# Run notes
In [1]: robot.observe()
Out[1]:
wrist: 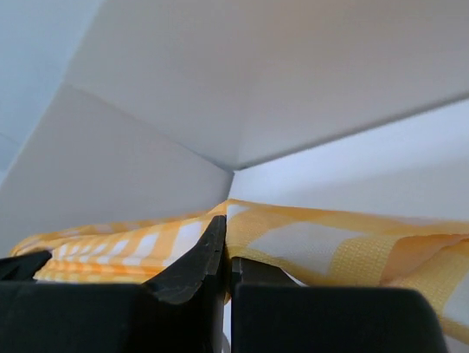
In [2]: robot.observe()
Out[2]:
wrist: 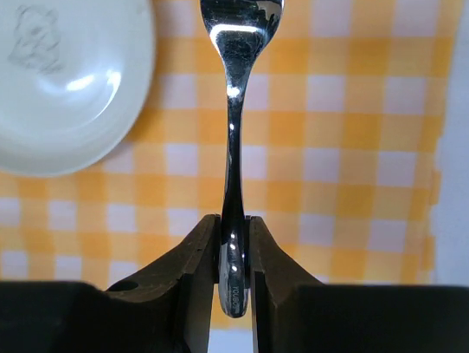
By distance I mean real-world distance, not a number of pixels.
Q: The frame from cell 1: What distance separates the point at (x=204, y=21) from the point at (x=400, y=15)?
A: A straight line from the point at (x=204, y=21) to the point at (x=400, y=15) would be 0.301 m long.
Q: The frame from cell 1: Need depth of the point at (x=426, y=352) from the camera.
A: The distance between the lens and the point at (x=426, y=352) is 0.029 m.
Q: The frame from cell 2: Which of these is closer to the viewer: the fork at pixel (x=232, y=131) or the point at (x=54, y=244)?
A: Of the fork at pixel (x=232, y=131) and the point at (x=54, y=244), the camera is closer to the fork at pixel (x=232, y=131).
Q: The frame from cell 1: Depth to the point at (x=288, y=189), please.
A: The point at (x=288, y=189) is at a depth of 0.843 m.
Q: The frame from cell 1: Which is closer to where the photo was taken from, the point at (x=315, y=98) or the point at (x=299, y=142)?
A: Of the two, the point at (x=315, y=98) and the point at (x=299, y=142), the one nearest the camera is the point at (x=315, y=98).
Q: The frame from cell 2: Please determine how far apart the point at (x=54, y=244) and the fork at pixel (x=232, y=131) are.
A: Taking depth into account, the point at (x=54, y=244) and the fork at pixel (x=232, y=131) are 0.236 m apart.
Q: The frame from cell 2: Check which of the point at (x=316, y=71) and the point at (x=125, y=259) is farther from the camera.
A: Of the point at (x=316, y=71) and the point at (x=125, y=259), the more remote from the camera is the point at (x=125, y=259).
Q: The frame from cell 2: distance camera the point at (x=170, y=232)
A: From where the picture was taken, the point at (x=170, y=232) is about 0.274 m away.
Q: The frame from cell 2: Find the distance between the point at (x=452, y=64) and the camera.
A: The distance from the camera to the point at (x=452, y=64) is 0.217 m.
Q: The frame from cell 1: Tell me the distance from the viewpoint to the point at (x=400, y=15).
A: The distance between the lens and the point at (x=400, y=15) is 0.468 m.
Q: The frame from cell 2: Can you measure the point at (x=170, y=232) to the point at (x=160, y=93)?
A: Between the point at (x=170, y=232) and the point at (x=160, y=93), the distance is 0.108 m.
